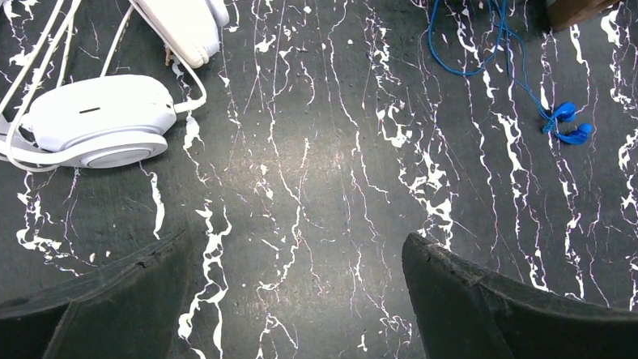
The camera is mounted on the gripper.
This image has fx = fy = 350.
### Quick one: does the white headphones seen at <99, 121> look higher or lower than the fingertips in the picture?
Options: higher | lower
higher

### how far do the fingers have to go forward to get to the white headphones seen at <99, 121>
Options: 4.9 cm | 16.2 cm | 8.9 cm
8.9 cm

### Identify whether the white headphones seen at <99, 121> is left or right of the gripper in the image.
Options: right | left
left

